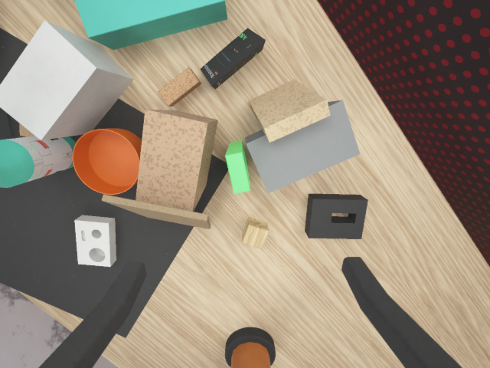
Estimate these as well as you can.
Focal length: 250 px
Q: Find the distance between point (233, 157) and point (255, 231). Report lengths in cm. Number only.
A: 14.7
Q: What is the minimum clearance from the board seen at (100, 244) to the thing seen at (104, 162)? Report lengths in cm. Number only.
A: 5.3
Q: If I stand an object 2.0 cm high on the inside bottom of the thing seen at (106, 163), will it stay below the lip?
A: yes
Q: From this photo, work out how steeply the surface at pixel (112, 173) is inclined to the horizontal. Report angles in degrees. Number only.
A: 0
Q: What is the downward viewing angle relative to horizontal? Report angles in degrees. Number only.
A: 74
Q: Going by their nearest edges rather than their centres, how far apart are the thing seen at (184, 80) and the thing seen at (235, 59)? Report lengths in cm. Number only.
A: 0.9
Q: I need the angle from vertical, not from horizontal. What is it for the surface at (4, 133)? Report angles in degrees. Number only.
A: 0
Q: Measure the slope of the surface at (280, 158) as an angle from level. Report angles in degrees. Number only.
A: 0
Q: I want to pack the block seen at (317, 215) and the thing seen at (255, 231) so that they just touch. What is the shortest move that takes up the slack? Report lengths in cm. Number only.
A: 6.0
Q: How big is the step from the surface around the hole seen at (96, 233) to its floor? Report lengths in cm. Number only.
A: 1.6
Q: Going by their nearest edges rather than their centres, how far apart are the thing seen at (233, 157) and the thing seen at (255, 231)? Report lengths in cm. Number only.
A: 7.5
